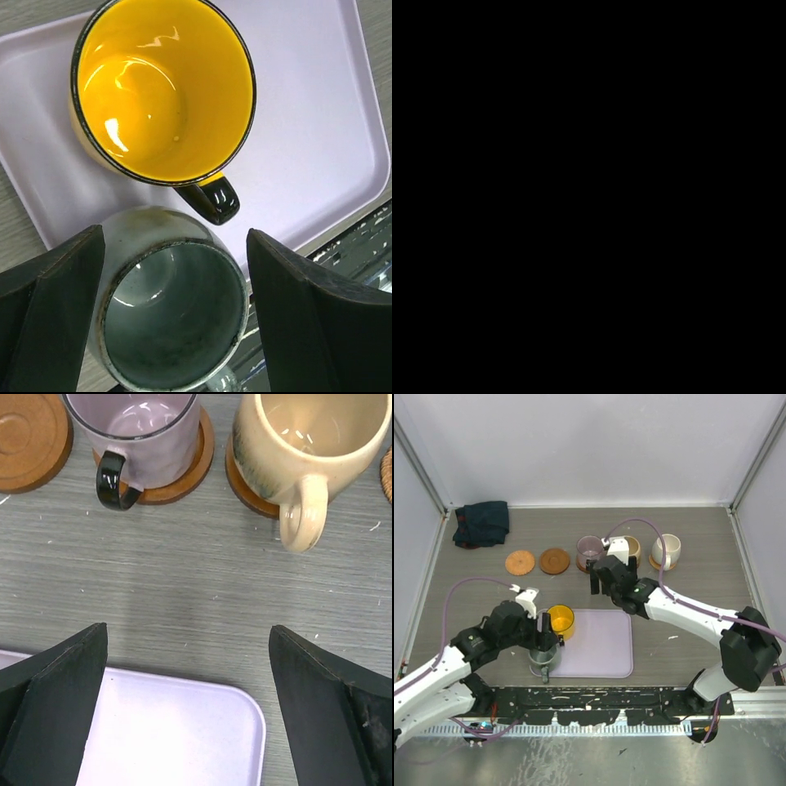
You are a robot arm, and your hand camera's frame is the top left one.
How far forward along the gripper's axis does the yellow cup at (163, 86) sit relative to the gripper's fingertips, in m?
around 0.117m
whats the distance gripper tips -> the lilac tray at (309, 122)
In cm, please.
around 19.7cm
